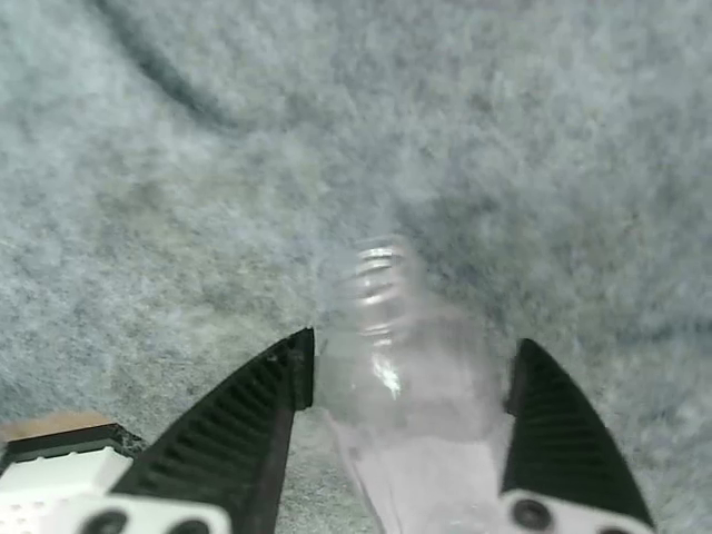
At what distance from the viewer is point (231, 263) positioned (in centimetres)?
12.9

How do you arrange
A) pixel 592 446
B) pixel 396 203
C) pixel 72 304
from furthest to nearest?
pixel 72 304
pixel 396 203
pixel 592 446

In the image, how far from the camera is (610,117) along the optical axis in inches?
3.90

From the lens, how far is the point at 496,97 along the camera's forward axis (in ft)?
0.33

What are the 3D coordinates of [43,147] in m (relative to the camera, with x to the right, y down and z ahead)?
(-0.076, -0.028, 0.118)

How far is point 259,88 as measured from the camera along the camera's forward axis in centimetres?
10.5

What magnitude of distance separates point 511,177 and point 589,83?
0.02 m

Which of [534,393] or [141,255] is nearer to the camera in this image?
[534,393]

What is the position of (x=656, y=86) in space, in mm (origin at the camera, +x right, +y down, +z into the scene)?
(55, -34, 95)

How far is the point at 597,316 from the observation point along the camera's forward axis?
0.408ft

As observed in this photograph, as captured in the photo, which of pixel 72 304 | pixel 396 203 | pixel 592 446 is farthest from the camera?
pixel 72 304

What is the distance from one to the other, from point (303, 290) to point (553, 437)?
68 millimetres

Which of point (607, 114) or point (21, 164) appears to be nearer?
point (607, 114)

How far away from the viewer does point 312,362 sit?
0.13m

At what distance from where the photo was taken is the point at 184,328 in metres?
0.14

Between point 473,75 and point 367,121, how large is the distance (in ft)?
0.07

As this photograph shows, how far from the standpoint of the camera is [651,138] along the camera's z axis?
10.0 centimetres

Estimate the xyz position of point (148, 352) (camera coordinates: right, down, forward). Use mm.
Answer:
(-65, 25, 150)

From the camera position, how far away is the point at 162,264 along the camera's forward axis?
0.434ft

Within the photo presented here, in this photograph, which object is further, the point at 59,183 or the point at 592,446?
the point at 59,183

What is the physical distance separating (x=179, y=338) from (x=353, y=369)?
2.13 inches

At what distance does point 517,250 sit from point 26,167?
12.0 cm

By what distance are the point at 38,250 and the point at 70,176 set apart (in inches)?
1.08
